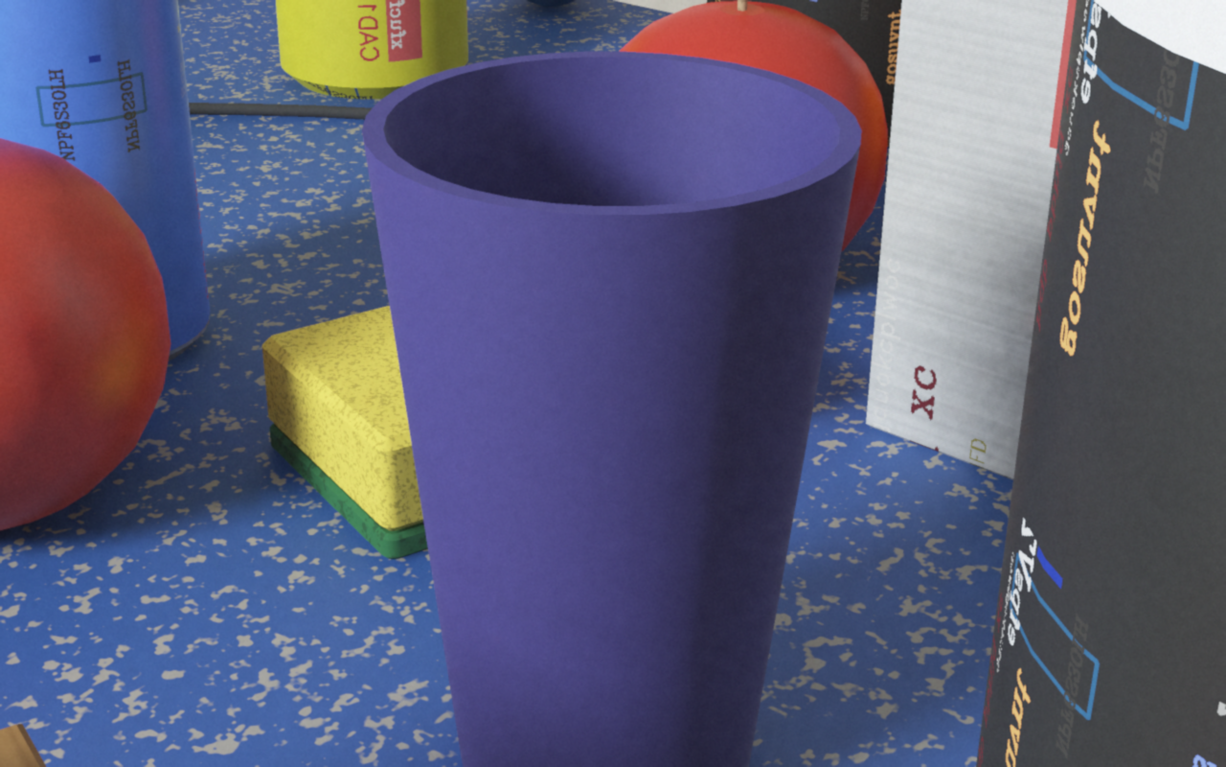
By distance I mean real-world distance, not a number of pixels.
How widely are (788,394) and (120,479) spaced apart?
0.611 feet

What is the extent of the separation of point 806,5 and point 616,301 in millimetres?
341

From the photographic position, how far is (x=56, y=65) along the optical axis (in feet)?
1.256

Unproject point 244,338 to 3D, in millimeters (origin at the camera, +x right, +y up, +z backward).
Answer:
(-92, 11, -443)

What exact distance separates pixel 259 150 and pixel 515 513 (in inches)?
13.61

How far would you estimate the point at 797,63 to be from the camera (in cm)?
43.2

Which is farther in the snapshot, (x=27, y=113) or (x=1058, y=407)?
(x=27, y=113)

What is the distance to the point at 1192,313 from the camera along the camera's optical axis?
0.135 metres

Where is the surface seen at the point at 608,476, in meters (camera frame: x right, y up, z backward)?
(-0.001, -0.013, -0.241)

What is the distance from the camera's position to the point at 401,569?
13.79 inches

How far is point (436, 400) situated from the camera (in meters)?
0.248

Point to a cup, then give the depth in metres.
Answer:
(609, 384), 0.234 metres

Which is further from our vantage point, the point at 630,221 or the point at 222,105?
the point at 222,105

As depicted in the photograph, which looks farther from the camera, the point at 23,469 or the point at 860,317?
the point at 860,317

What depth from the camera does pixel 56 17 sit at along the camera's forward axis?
1.241 ft

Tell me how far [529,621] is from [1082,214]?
13.1cm

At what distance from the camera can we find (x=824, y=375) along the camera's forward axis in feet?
1.403

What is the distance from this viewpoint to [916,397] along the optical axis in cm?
39.2
